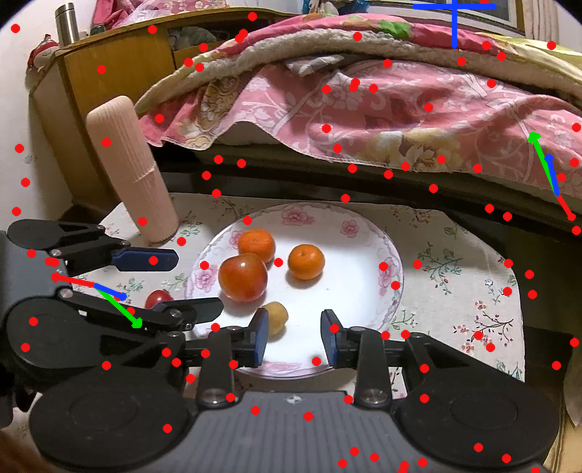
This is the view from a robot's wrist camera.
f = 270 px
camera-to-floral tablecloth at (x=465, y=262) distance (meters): 0.22
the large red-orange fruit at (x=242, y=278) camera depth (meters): 0.21
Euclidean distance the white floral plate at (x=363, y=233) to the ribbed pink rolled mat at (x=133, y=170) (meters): 0.25
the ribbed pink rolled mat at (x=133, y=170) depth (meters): 0.25
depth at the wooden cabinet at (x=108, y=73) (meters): 0.46
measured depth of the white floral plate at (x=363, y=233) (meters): 0.25
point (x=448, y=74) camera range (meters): 0.18
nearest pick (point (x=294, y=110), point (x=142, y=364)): point (x=142, y=364)
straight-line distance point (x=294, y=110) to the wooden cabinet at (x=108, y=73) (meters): 0.62
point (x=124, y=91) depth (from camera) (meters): 0.53
